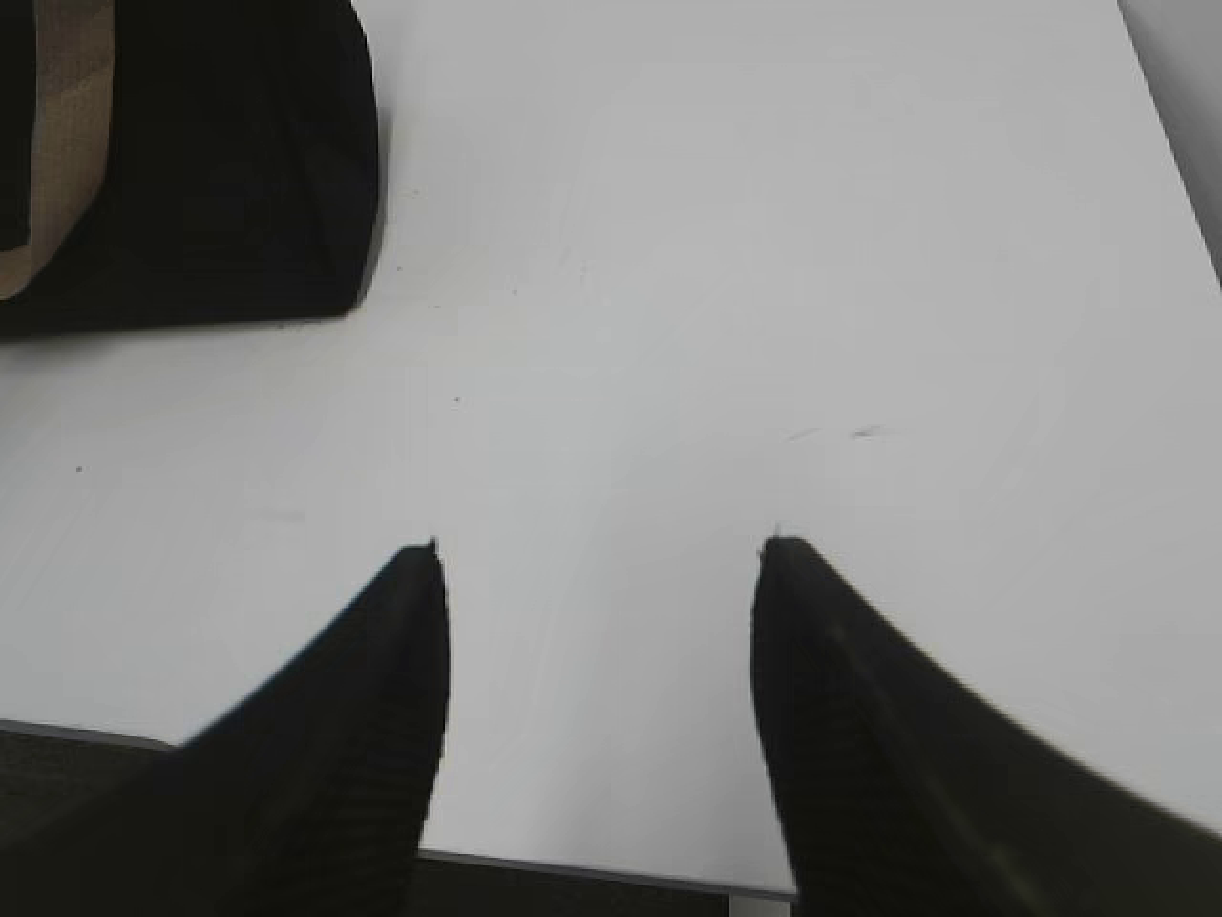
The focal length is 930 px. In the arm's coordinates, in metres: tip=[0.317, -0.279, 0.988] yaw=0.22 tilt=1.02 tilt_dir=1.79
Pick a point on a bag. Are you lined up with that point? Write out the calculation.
Bag: at (193, 182)
Where the gripper would land if lowered straight down: (591, 885)
Error right in the picture ~ -0.153 m
Error up in the picture ~ 0.237 m
Picture right, in the arm's axes = (cos(yaw), sin(yaw)) = (cos(0.22), sin(0.22)) = (0.976, 0.218)
Picture up, in the arm's axes = (-sin(yaw), cos(yaw)) = (-0.218, 0.976)
Move = error right * picture right + error up * picture up = -0.153 * (0.976, 0.218) + 0.237 * (-0.218, 0.976) = (-0.201, 0.198) m
New position = tip + move = (0.317, -0.279) + (-0.201, 0.198) = (0.116, -0.081) m
Distance to move = sqrt((-0.201)**2 + 0.198**2) = 0.282 m
Lined up (within 0.02 m)? 0.282 >= 0.02, so no
